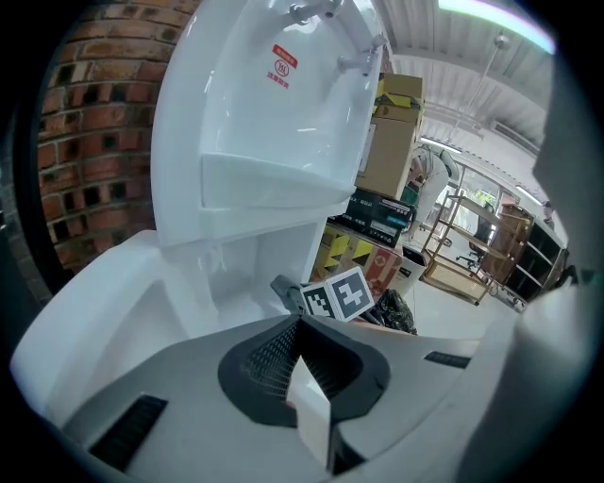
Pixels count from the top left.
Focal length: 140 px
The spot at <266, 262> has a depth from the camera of 0.418m.
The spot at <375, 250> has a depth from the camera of 0.403m.
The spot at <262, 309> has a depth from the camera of 0.430m.
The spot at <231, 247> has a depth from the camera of 0.328m.
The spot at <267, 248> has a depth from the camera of 0.406m.
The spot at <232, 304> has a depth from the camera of 0.377m.
